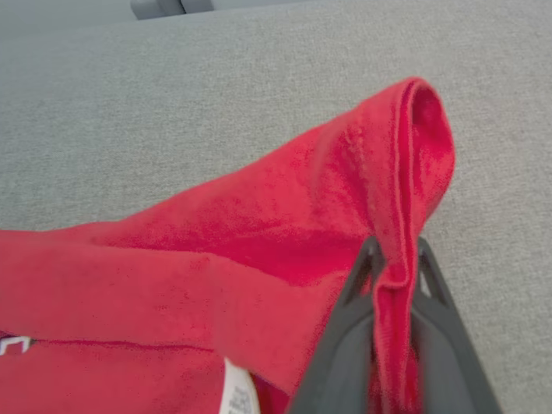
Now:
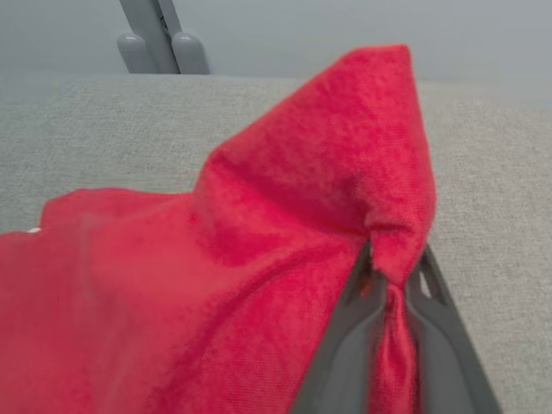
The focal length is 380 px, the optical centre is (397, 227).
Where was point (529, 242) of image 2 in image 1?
[531, 112]
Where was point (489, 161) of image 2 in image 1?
[490, 47]
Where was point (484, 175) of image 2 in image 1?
[486, 60]
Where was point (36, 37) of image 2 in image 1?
[57, 12]
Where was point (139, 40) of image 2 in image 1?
out of view
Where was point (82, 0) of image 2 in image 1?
out of view
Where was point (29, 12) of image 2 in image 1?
out of view
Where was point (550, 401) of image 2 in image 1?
out of view
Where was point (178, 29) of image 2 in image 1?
out of view
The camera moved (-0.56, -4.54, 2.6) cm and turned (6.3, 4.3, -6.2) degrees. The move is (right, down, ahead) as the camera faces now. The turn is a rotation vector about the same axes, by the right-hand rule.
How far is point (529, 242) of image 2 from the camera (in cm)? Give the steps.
Match in image 1: (531, 112)
Lens distortion: small
Corrected for the turn = (531, 112) rotated by (-6.3, -4.3, 6.2) degrees = (506, 171)
Parallax in y = 171 − 242 = -71 px
Pixels from centre = 171 − 227 = -56 px
Depth = (focal length × move down − pixels from centre × move ahead) / parallax = (380 × (-4.54) − (-56) × 2.6) / (-71) = (-1725.2 − (-145.6)) / (-71) = -1579.6 / (-71) = 22.2 cm
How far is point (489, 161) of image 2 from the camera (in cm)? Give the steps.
Match in image 1: (490, 47)
Lens distortion: small
Corrected for the turn = (490, 47) rotated by (-6.3, -4.3, 6.2) degrees = (473, 107)
Parallax in y = 107 − 161 = -54 px
Pixels from centre = 107 − 227 = -120 px
Depth = (focal length × move down − pixels from centre × move ahead) / parallax = (380 × (-4.54) − (-120) × 2.6) / (-54) = (-1725.2 − (-312)) / (-54) = -1413.2 / (-54) = 26.2 cm
